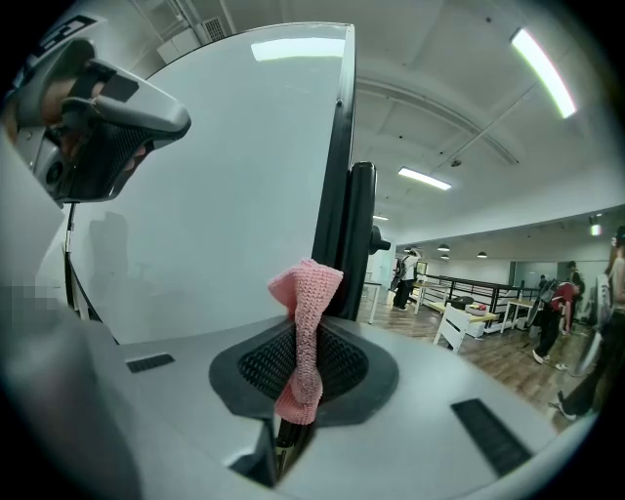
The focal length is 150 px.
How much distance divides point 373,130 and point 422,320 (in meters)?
3.976

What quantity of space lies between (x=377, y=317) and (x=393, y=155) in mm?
3487

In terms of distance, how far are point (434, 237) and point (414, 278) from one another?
5.058 feet

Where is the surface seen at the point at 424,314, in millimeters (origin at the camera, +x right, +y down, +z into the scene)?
(2769, 1696, 2856)

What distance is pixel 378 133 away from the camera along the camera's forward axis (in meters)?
2.276

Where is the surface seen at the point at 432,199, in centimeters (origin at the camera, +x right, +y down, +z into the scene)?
(373.9, -139.1, 366.3)

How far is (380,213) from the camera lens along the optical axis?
4.770 metres

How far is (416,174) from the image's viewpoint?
7.089ft

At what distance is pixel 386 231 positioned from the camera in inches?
192.16

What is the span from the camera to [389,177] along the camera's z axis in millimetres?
3556

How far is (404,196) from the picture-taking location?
419.4 cm

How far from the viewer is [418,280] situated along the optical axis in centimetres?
347.6

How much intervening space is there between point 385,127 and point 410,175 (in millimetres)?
993

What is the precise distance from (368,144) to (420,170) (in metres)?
1.494

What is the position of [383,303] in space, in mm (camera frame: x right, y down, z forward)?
(2013, 1600, 3662)

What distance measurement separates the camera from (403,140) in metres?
2.230

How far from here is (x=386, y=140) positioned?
238.2 centimetres
